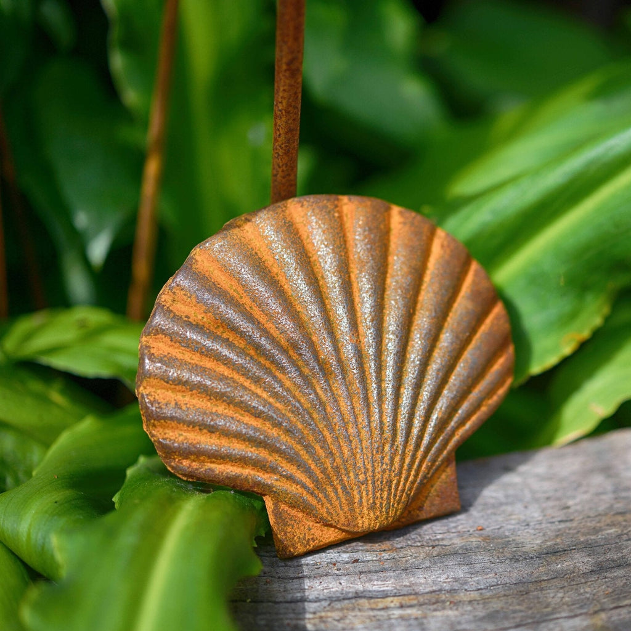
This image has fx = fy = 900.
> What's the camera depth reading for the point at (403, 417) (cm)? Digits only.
26.4
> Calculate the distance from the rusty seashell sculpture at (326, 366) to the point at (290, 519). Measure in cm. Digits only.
4.5
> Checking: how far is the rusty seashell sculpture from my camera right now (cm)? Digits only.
26.2
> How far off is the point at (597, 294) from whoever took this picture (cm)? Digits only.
32.1
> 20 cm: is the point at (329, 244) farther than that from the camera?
Yes.
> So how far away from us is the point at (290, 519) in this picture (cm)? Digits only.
26.1
